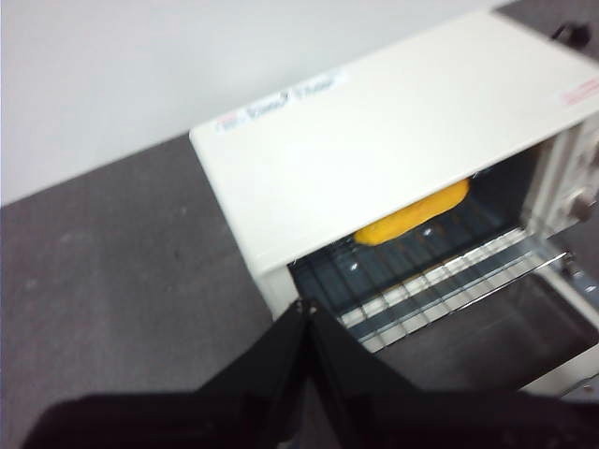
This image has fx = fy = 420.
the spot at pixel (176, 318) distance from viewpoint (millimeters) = 541
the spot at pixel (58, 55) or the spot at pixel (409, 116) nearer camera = spot at pixel (409, 116)
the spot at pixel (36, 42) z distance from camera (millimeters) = 598
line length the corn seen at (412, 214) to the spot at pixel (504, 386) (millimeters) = 201
